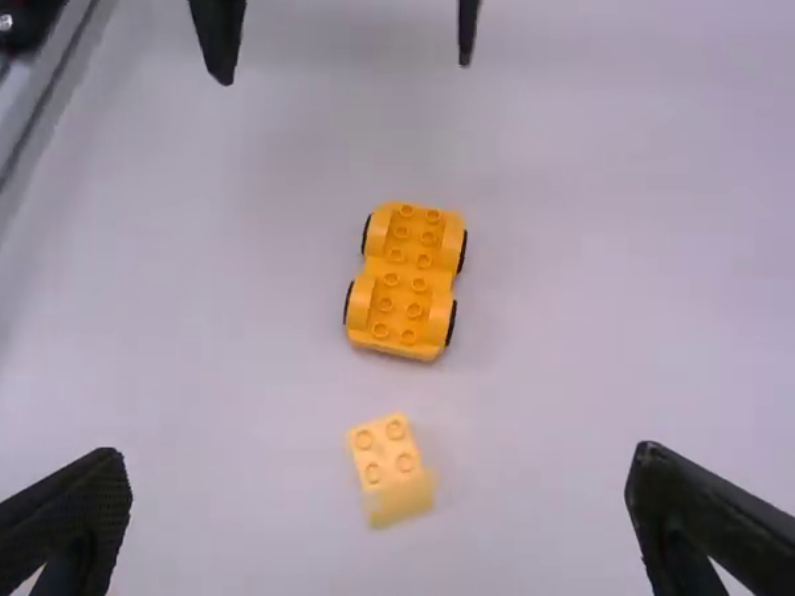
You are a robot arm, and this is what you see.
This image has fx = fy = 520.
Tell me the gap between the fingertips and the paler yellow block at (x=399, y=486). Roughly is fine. 17 cm
